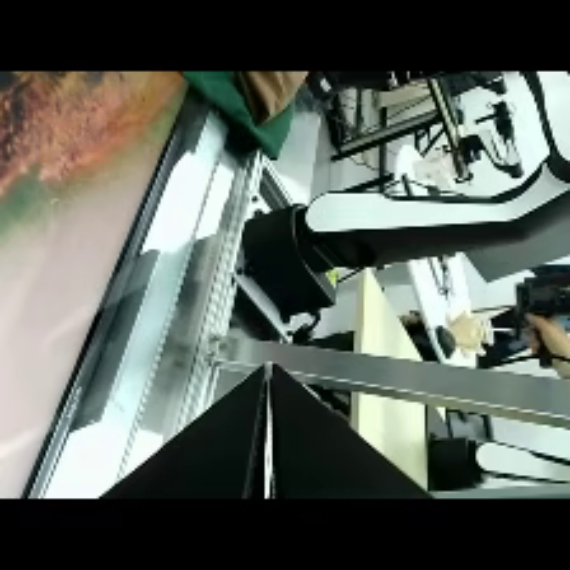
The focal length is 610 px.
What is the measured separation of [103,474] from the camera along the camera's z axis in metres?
0.489

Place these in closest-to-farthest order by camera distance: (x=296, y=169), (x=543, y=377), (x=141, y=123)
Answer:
(x=543, y=377), (x=141, y=123), (x=296, y=169)

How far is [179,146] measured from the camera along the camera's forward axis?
2.353 feet

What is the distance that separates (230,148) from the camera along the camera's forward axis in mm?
819

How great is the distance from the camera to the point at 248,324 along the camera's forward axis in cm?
74.4

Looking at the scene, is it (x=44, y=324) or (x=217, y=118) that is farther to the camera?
(x=217, y=118)

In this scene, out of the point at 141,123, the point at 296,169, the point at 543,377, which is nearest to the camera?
the point at 543,377

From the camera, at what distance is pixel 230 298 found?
2.285 ft

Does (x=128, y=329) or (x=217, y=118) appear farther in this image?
(x=217, y=118)

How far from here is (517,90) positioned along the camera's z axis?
3.435 metres

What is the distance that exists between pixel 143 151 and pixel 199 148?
10.5 centimetres

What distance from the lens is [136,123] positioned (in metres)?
0.648

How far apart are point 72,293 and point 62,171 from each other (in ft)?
0.358

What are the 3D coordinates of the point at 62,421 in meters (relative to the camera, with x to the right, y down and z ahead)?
(-0.161, 0.100, 0.484)

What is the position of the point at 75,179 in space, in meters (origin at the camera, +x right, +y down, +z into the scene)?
(-0.171, -0.104, 0.549)

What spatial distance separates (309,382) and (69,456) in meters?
0.212

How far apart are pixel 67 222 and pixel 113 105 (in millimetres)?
156

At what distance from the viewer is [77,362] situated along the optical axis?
1.682ft

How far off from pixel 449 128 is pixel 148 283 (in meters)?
2.652

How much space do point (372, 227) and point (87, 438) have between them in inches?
14.64

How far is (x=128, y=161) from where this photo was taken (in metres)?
0.625

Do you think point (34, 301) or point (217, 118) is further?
point (217, 118)

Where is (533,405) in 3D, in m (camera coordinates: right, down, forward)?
(0.191, 0.079, 0.436)
